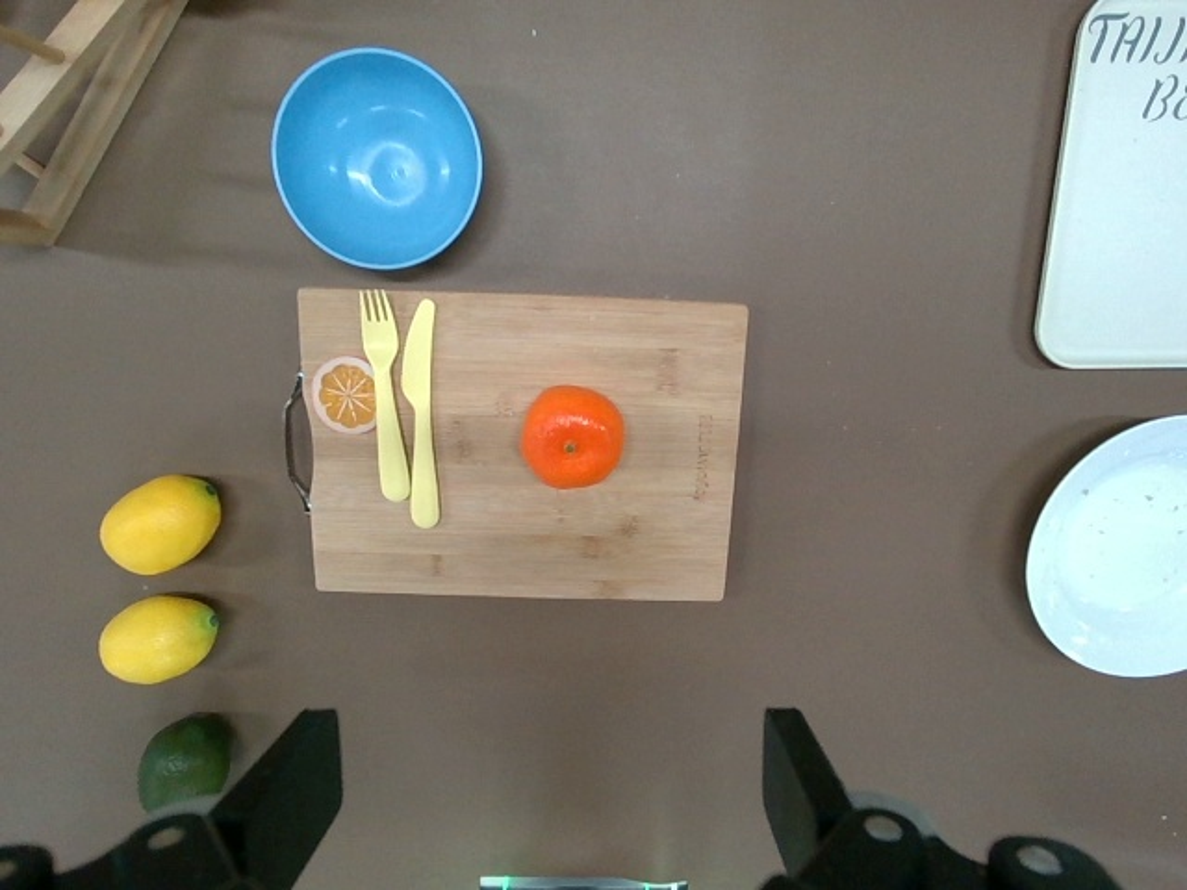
**Please work out how wide the orange located at (575, 431) is.
[1] 2.8 inches
[2] 1.4 inches**
[1]

**Camera-wise, the plate located at (1106, 560) or the orange located at (575, 431), which is closer?
[1] the orange
[2] the plate**
[1]

